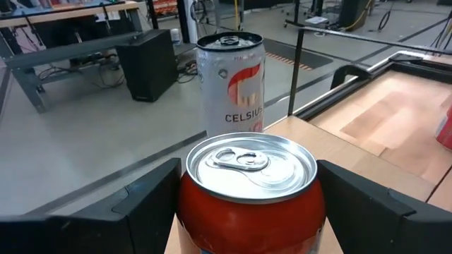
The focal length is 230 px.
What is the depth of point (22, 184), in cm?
149.7
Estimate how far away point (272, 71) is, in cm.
270.1
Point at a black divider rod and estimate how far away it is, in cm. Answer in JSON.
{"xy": [300, 31], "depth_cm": 30.0}
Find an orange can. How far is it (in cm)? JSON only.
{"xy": [251, 205], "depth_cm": 7.5}
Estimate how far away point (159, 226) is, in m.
0.080
